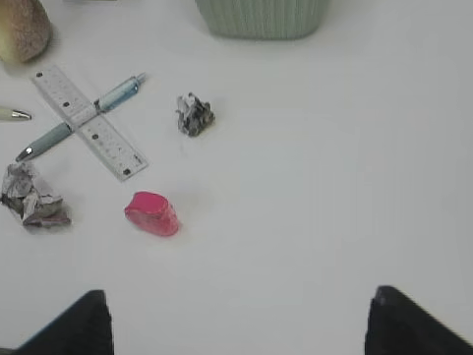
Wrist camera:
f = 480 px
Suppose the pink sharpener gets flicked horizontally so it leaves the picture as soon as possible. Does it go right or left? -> left
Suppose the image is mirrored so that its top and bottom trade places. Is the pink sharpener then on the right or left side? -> left
